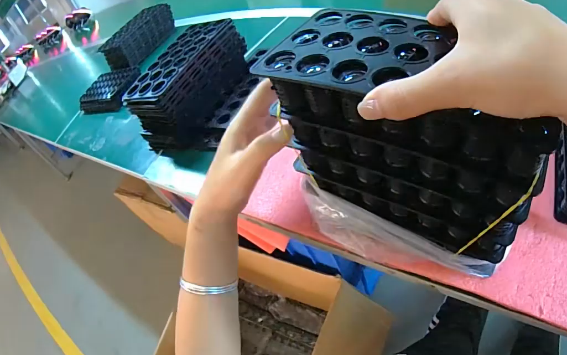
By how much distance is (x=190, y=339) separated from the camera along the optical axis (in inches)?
12.18

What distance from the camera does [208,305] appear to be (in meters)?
0.32

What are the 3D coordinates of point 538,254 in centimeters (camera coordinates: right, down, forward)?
(23.6, 6.3, 24.8)

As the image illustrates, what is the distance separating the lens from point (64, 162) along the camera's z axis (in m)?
2.01

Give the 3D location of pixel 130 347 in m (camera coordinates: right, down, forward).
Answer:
(-0.873, 0.843, 1.548)

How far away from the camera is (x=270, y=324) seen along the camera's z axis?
3.090 ft

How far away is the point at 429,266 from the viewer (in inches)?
10.90

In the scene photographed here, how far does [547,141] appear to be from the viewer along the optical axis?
13.5 cm

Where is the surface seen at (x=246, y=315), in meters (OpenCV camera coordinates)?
(-0.129, 0.422, 1.009)

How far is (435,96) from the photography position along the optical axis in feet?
0.47

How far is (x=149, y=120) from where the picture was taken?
48.8cm

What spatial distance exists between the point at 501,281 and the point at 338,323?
526mm

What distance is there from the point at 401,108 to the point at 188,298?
27.4cm

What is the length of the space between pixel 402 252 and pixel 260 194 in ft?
0.56

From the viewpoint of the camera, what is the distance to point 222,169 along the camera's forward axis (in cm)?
28.7
